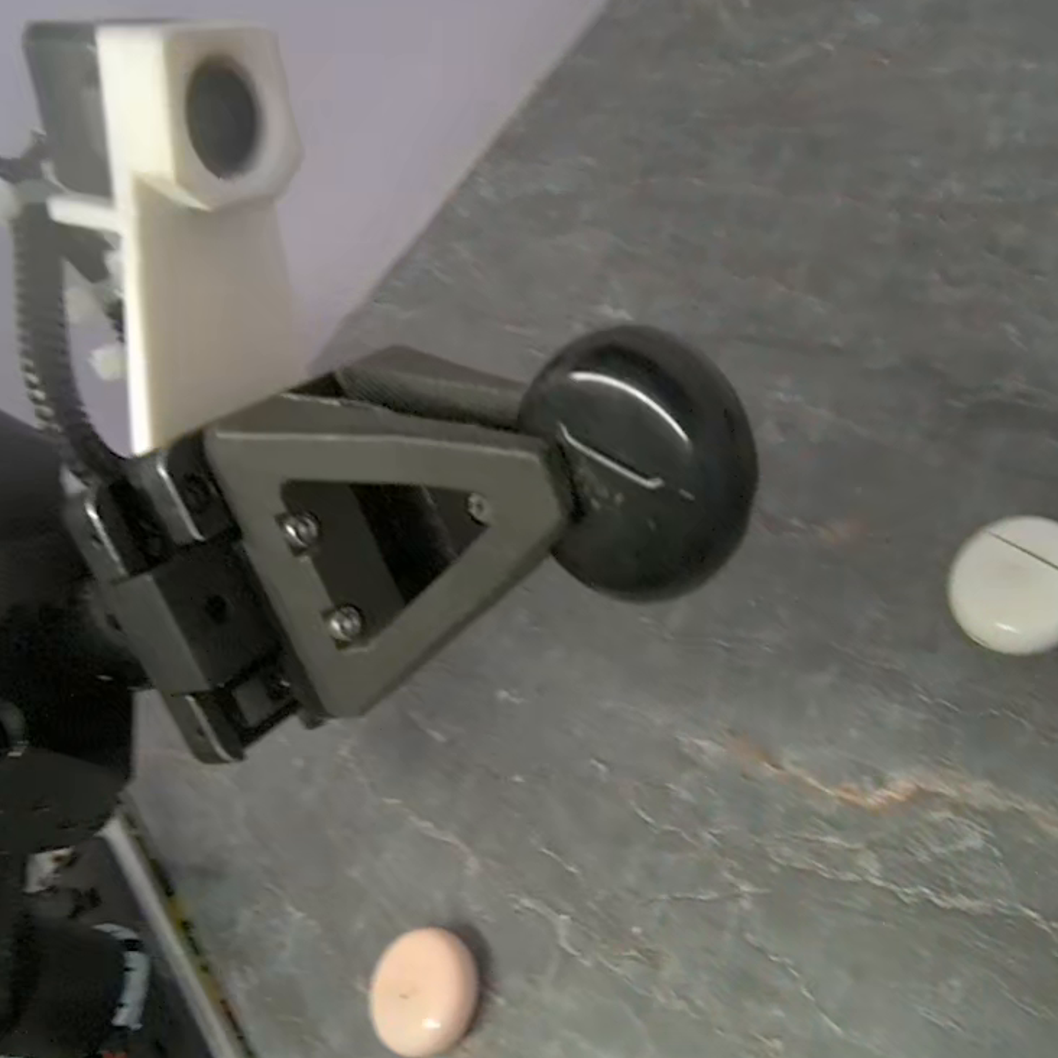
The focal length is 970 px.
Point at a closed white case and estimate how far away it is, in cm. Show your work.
Pixel: (1025, 584)
Endpoints: (1023, 515), (1023, 655)
Size in the image = 655 - 515 = 140 px
Physical size ≈ 5.1 cm
Distance from the camera = focal length · physical size / size in the image = 970 · 5.1 / 140 = 35.3 cm
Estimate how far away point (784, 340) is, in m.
0.478
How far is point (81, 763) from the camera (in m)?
0.270
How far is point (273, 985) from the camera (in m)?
0.465
